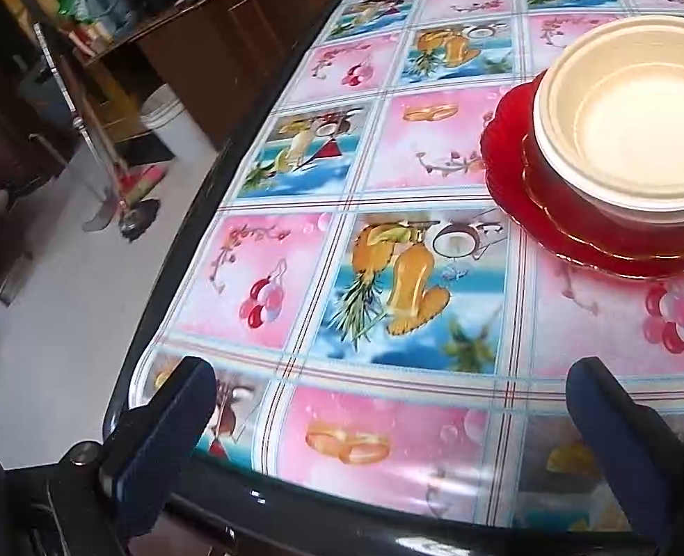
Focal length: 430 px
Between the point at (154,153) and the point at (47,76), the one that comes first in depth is the point at (154,153).
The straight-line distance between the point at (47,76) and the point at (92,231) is 202.3 cm.
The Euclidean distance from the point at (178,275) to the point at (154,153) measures 217.9 cm.
